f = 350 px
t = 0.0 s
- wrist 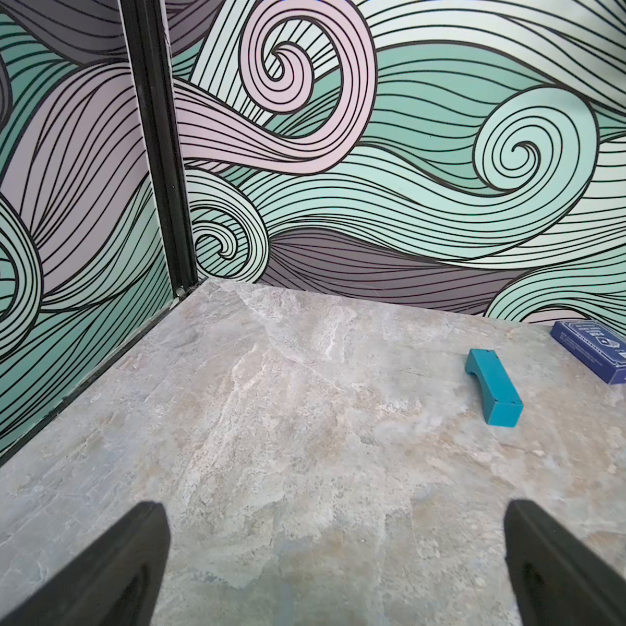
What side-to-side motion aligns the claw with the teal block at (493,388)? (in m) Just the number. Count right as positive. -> 0.139
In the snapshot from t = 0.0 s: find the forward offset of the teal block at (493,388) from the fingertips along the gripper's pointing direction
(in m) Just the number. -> 0.185
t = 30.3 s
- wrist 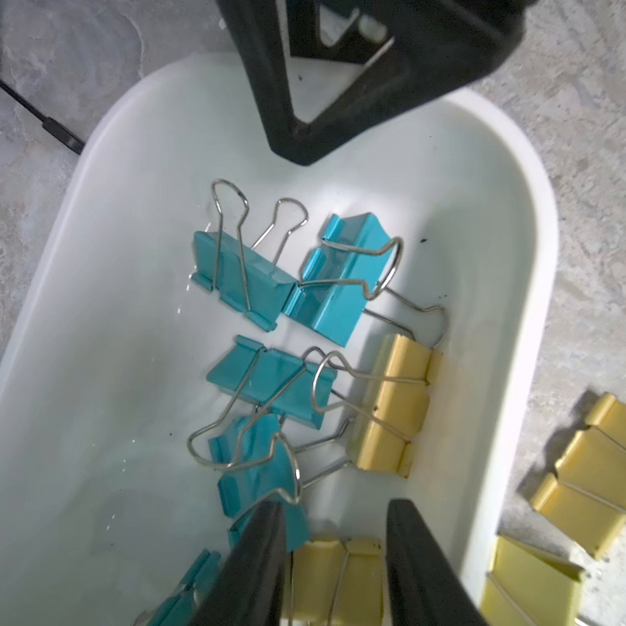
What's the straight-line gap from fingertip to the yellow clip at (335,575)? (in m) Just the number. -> 0.066
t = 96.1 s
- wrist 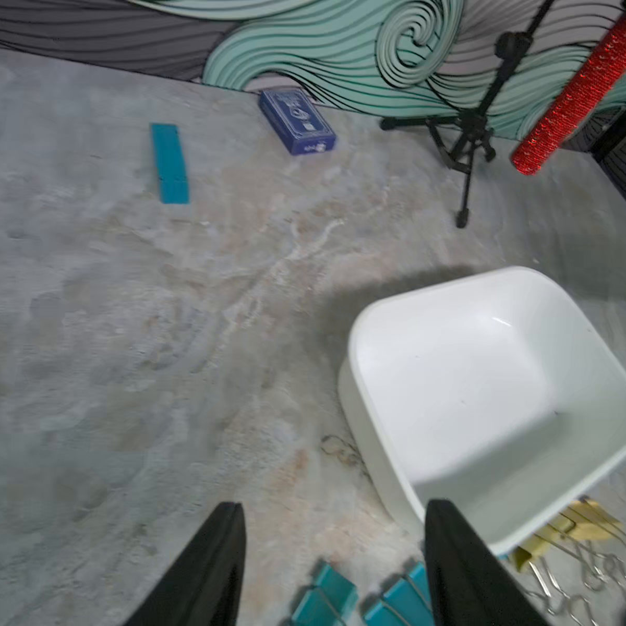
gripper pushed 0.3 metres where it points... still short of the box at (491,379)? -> no
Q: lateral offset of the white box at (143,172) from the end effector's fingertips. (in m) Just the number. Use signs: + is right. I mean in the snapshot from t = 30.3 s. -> -0.080
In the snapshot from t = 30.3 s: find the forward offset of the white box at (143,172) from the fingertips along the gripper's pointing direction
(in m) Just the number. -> 0.094
